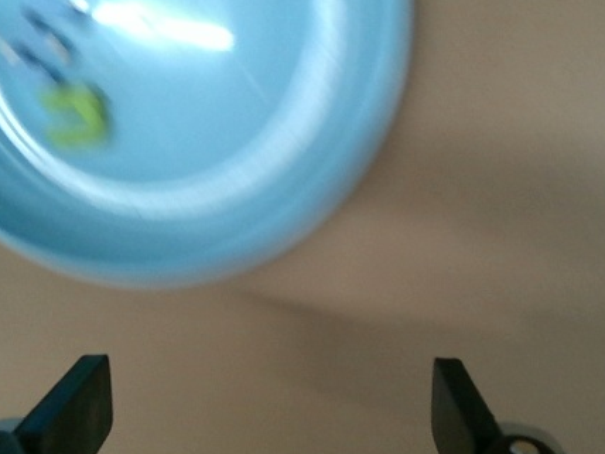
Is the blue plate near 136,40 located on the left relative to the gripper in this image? yes
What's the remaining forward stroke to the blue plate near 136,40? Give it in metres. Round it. 0.06 m
